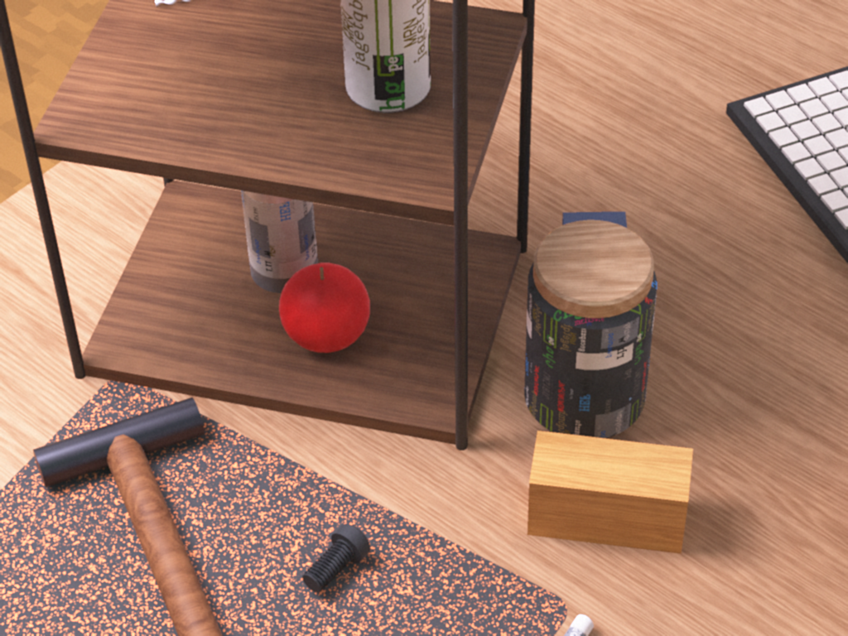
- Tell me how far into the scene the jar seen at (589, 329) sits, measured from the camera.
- 4.0 feet
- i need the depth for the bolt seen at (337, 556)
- 4.0 feet
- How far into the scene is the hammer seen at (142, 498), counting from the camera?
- 4.1 feet
